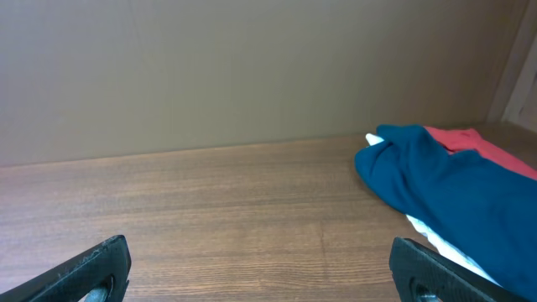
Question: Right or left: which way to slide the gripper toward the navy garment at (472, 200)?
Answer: right

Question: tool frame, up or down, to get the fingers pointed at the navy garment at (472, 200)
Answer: down

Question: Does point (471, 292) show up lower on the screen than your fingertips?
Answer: yes

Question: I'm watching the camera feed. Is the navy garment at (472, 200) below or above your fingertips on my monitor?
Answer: above

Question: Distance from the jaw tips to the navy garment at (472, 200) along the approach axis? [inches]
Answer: 7.7 inches

